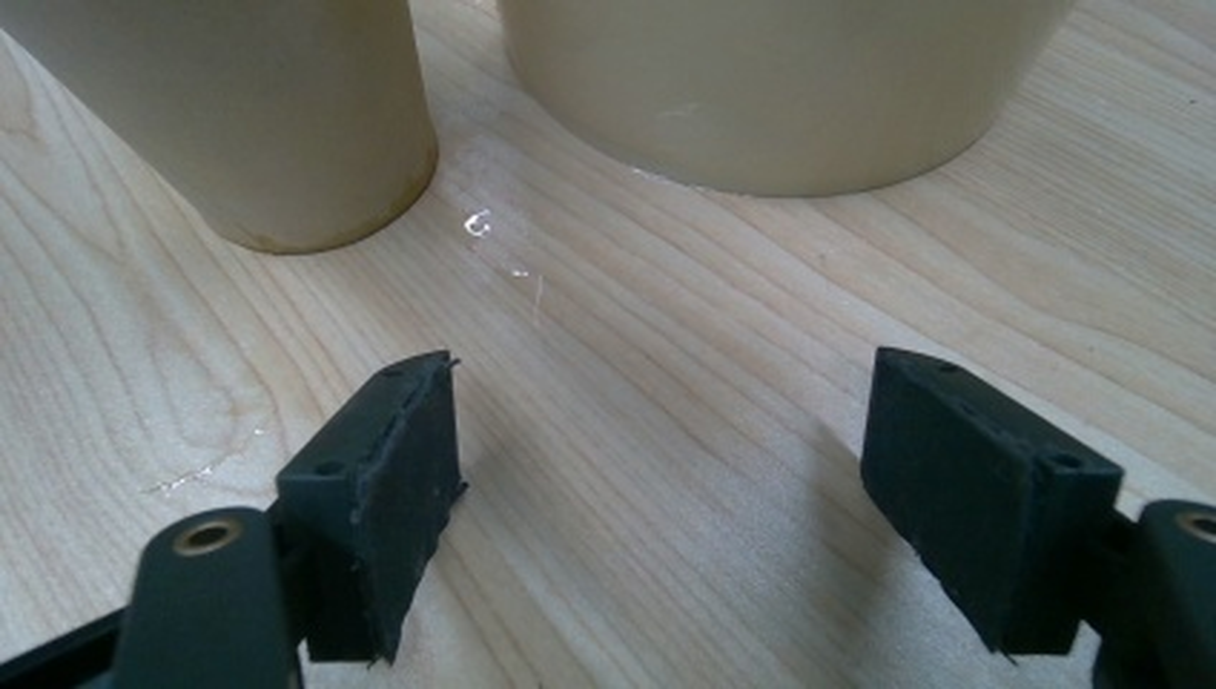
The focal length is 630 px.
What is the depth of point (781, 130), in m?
0.122
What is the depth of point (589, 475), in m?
0.105
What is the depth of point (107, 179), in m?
0.139
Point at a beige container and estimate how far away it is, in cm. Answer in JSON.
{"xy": [758, 96], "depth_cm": 11.6}
